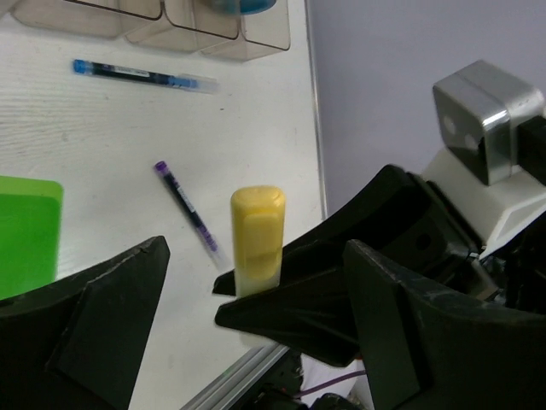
> camera to the purple pen @ x=183, y=205 distance pls
Approximately 32.8 centimeters
> i need the depth for the highlighter @ x=257, y=239
Approximately 14.9 centimeters
> Is the blue pen @ x=141, y=74 or is the surface at x=427, y=279 the farther one from the camera?
The blue pen @ x=141, y=74
> Find out if the surface at x=278, y=161 is farther than 25 centimeters from the camera
(Y/N)
Y
